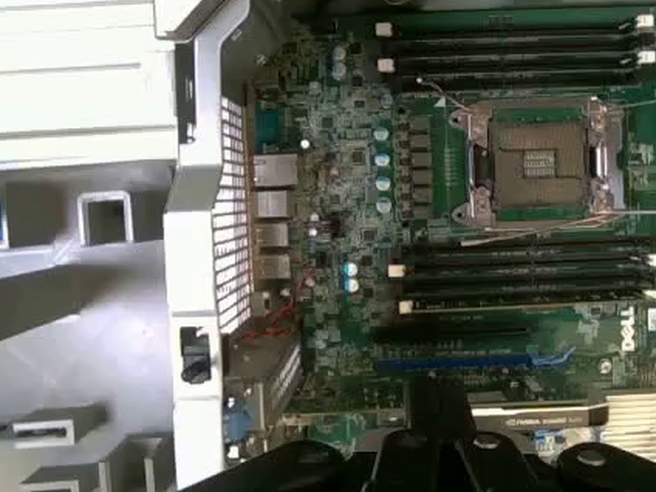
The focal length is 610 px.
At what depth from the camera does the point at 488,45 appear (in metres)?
0.34

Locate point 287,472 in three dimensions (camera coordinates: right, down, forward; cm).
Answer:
(-0.6, 3.6, 10.0)

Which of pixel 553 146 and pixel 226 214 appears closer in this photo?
pixel 226 214

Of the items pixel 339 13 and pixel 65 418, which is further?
pixel 65 418

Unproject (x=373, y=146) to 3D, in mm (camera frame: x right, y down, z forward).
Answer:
(27, -59, 354)

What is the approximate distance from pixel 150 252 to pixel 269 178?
103 mm

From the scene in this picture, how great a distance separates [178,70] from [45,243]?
0.686 ft

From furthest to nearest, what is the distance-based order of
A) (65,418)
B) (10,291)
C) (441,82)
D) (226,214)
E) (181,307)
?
(65,418), (441,82), (10,291), (226,214), (181,307)

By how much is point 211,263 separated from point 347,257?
0.512ft

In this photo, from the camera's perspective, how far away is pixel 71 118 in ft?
1.27

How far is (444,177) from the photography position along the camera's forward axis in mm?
351

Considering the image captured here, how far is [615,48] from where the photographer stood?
1.086ft

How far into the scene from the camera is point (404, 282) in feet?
1.14

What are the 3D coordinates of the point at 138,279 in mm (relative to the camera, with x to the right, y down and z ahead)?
(-115, 20, 388)

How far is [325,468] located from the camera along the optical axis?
101 millimetres

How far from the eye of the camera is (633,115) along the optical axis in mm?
338

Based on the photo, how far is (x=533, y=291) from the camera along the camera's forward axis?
0.34 metres

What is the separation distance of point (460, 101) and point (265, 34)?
131 millimetres

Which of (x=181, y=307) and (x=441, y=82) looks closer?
(x=181, y=307)

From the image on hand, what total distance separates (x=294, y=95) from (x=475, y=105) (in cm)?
10.6

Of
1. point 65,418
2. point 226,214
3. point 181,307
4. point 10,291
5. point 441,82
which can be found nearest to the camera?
point 181,307

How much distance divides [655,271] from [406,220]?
14.5 centimetres

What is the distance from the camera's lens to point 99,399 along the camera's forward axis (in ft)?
1.30
